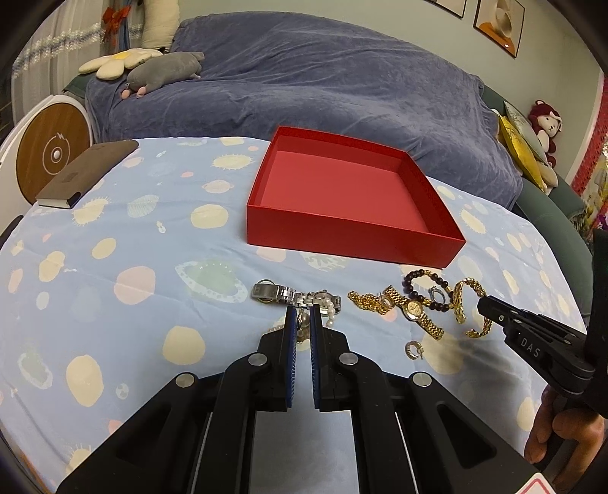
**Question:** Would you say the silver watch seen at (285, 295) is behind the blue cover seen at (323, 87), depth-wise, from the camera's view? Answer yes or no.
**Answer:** no

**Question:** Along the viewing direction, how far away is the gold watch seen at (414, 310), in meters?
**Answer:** 0.208m

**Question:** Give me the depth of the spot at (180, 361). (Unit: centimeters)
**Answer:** 14.5cm

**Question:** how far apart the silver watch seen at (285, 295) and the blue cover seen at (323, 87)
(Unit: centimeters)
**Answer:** 109.7cm

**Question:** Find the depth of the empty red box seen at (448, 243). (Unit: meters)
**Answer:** 0.225m

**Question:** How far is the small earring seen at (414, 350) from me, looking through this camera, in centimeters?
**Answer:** 18.4cm

